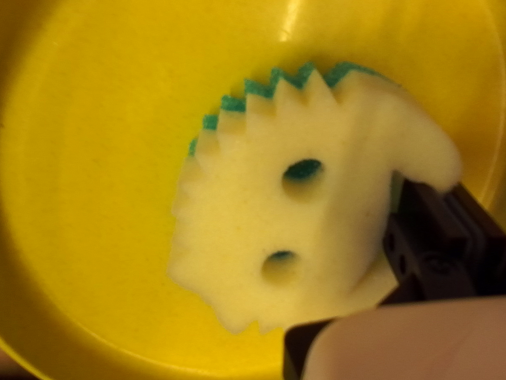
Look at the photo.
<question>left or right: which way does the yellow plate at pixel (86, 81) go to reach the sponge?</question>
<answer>Right.</answer>
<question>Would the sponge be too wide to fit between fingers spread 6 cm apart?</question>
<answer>Yes.</answer>
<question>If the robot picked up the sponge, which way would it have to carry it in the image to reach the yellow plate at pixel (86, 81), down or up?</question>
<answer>Up.</answer>
